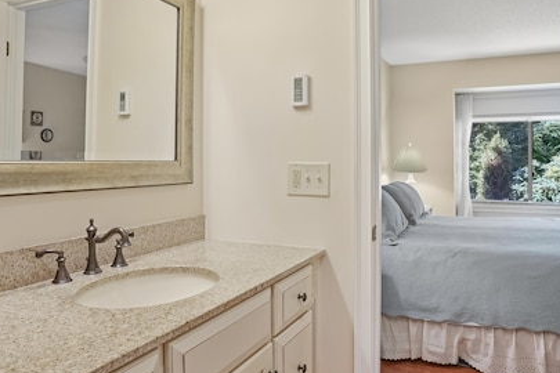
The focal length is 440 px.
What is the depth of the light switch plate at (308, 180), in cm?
166.7
